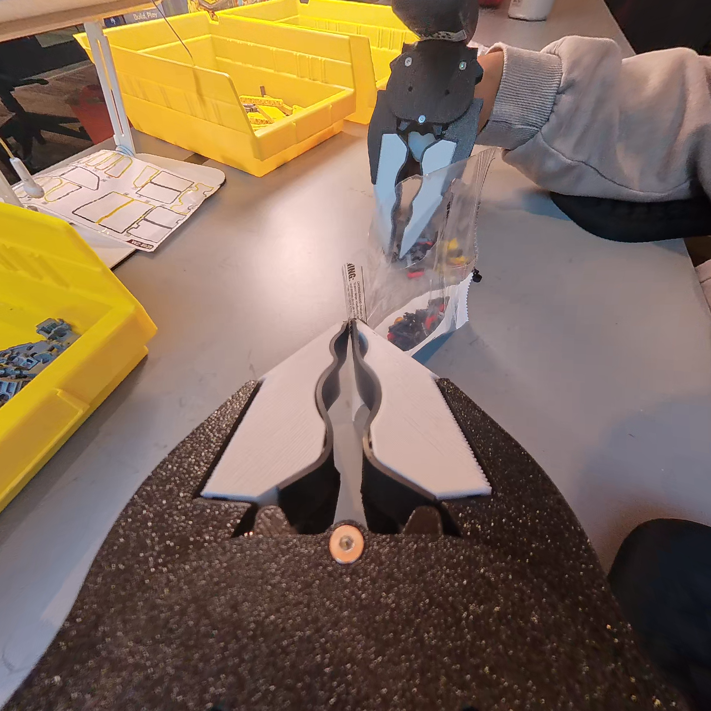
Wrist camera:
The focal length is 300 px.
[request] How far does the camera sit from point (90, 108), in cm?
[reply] Approx. 156.1 cm.
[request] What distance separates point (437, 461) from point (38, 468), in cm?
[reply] Approx. 23.6 cm.
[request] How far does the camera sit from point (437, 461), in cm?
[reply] Approx. 7.1 cm.
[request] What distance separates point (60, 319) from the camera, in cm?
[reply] Approx. 23.8 cm.
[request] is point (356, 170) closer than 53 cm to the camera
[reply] Yes.
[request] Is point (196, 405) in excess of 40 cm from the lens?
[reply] No.
